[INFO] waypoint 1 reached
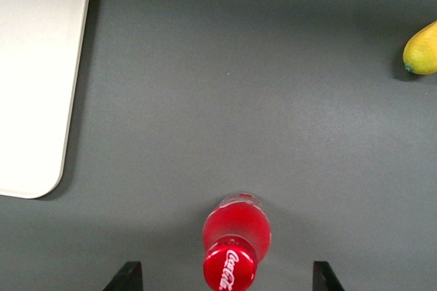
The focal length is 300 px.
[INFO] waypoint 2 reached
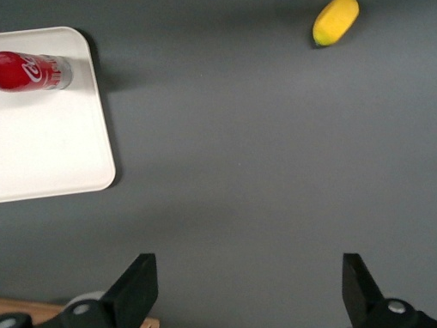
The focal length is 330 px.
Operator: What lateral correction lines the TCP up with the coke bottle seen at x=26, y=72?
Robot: Relative to the jaws, the side-to-side position of the coke bottle seen at x=26, y=72 is 29.9 centimetres to the left.
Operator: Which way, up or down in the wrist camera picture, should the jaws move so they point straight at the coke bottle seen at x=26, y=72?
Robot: To point right at the coke bottle seen at x=26, y=72, the image-frame shift for the gripper is up.
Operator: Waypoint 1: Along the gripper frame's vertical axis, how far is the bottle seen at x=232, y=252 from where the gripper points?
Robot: The up/down offset of the bottle seen at x=232, y=252 from the tool axis, in the tool frame, is 0.9 centimetres up.
